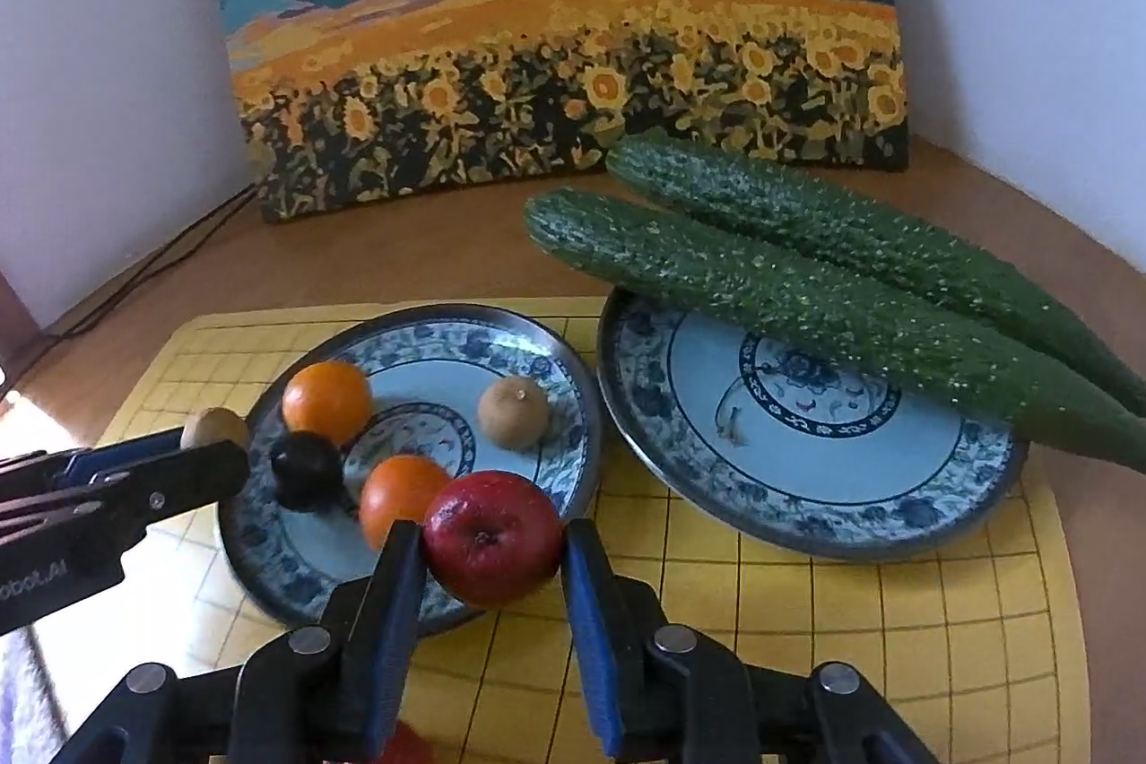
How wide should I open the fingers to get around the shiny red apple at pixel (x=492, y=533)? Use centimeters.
2.8 cm
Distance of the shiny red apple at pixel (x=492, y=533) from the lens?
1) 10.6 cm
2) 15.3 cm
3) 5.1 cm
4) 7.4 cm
1
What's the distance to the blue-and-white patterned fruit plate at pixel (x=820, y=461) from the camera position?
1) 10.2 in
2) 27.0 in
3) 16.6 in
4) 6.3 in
4
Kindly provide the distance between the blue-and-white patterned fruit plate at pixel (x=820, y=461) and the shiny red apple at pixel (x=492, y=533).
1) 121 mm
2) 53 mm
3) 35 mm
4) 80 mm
1
